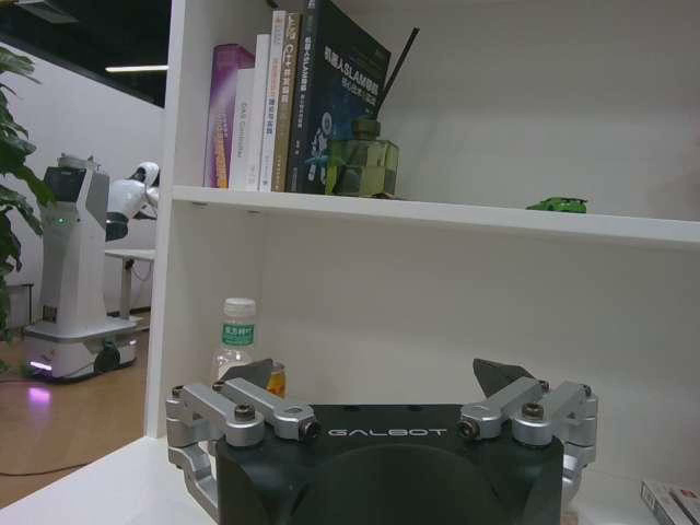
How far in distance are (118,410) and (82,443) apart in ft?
1.128

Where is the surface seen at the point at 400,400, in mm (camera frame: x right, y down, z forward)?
(80, 217, 696)

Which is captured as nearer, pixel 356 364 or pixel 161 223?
pixel 161 223

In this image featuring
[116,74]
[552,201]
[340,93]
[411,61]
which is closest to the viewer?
[552,201]

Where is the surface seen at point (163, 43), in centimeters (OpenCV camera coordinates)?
(-275.5, -328.9, 625.1)

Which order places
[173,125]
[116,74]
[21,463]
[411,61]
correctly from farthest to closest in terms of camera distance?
[116,74] → [21,463] → [411,61] → [173,125]

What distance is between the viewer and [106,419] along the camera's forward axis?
83.90 inches

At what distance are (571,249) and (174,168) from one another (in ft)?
1.805

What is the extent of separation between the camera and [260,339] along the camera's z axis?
0.782 metres

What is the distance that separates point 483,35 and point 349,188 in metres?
0.313

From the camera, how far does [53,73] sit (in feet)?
11.604

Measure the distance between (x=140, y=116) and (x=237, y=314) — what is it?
4.546 metres

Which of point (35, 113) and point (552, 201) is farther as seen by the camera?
point (35, 113)

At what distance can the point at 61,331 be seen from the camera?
98.04 inches

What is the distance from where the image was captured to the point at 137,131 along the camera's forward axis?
429.5 centimetres

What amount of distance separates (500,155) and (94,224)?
2.625 metres

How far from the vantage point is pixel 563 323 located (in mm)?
611

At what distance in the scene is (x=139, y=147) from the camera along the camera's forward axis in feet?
14.204

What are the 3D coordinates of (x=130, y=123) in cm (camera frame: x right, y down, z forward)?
(-218.0, -142.7, 421.5)

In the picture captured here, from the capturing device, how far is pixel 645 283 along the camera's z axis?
57.4 centimetres

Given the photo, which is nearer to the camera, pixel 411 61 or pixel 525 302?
pixel 525 302

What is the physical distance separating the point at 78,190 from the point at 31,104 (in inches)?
63.74

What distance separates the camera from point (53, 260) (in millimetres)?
2504
